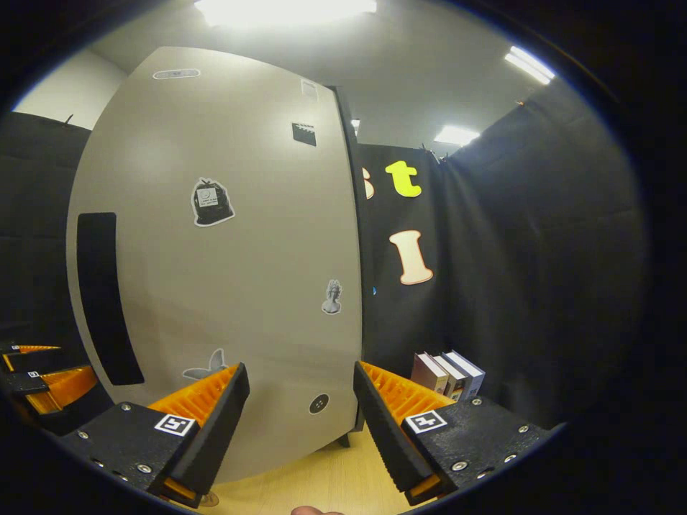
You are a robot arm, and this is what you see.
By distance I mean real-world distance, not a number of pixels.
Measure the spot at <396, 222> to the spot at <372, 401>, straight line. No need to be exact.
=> 49 inches
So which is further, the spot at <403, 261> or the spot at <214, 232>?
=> The spot at <403, 261>
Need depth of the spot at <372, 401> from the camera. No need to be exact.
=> 4 inches
